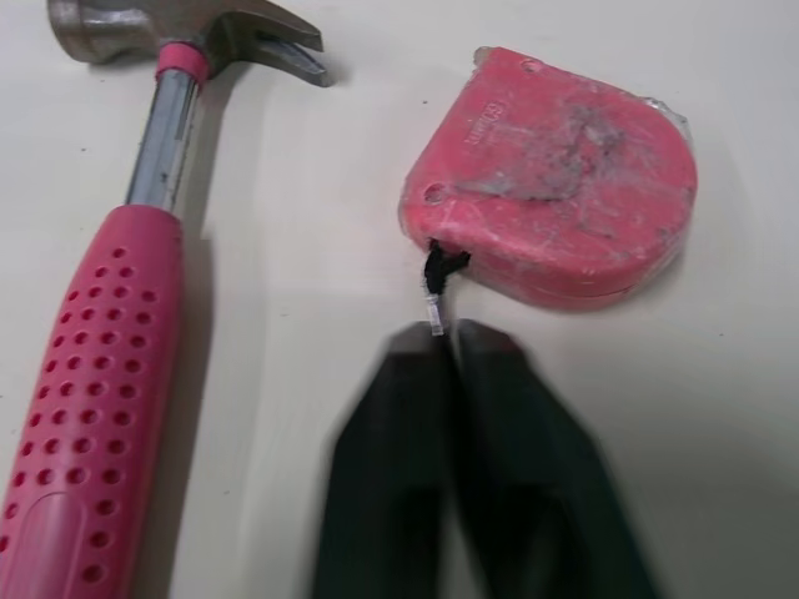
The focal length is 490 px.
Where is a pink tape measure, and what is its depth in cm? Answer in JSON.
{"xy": [556, 189], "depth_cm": 10.0}
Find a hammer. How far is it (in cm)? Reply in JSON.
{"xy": [111, 363], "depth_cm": 8.6}
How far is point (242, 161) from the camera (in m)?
0.123
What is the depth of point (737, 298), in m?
0.108
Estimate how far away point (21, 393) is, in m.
0.091
